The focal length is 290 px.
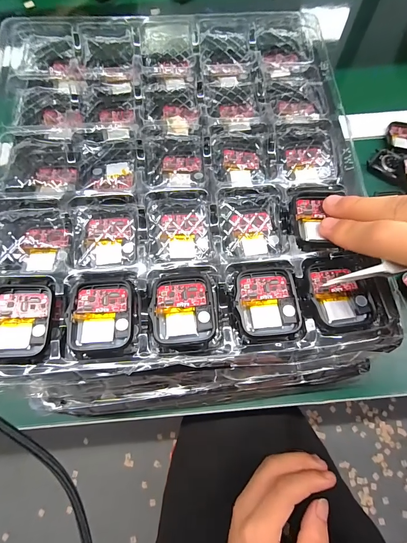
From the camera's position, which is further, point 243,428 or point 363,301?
point 243,428

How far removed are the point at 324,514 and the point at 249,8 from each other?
0.736 m

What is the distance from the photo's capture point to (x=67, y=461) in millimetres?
922

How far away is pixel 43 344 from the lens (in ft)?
0.552

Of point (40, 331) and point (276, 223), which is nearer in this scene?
point (40, 331)

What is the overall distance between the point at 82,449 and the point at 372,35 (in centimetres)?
186.6

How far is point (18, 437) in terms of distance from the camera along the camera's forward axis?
16.2 cm

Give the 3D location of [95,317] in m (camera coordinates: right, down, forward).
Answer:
(-0.066, 0.028, 0.177)

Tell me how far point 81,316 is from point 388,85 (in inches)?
60.54

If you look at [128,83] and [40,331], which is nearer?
[40,331]

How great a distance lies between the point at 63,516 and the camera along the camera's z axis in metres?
0.817

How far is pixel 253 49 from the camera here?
0.254 m

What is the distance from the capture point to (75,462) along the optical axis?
3.087 feet

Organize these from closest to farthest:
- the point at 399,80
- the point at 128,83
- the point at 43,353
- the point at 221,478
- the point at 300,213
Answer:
1. the point at 43,353
2. the point at 300,213
3. the point at 128,83
4. the point at 221,478
5. the point at 399,80

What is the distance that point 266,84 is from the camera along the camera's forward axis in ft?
0.802

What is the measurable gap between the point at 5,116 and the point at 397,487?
3.954 feet

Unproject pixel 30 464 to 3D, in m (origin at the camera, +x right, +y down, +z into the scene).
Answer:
(-0.515, 0.577, 0.866)

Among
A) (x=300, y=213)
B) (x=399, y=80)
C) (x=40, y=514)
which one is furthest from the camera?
(x=399, y=80)

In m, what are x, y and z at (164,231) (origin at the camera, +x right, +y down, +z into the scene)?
(-0.027, -0.028, 0.201)

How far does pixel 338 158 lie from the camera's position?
21.8 cm

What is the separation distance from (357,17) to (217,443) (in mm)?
887

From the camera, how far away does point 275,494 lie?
0.780 feet

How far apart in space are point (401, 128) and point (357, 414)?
0.864 meters
